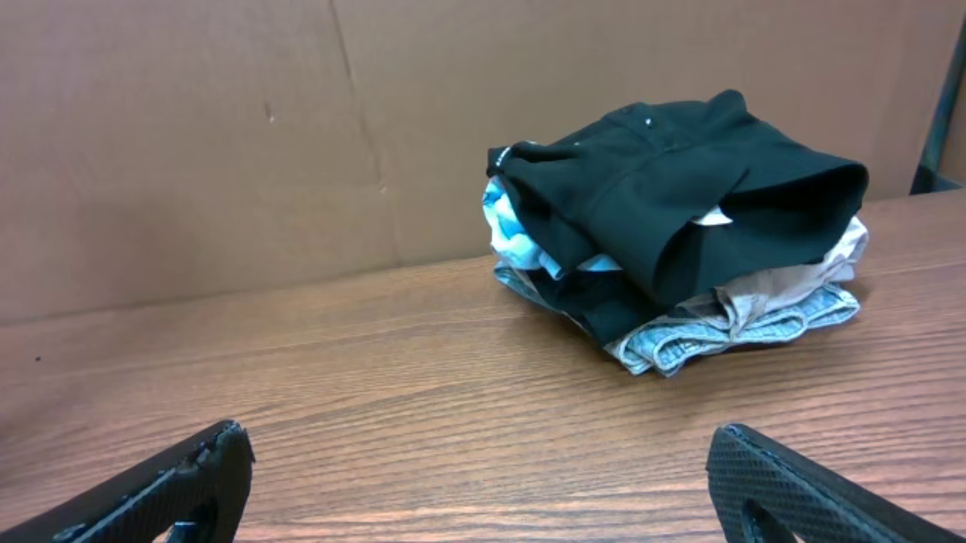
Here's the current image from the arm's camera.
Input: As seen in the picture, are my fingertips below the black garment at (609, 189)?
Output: yes
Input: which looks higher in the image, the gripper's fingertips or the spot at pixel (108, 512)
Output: the gripper's fingertips
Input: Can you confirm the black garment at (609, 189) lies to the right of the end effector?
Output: yes
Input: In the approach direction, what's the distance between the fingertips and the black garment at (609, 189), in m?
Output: ~0.249 metres
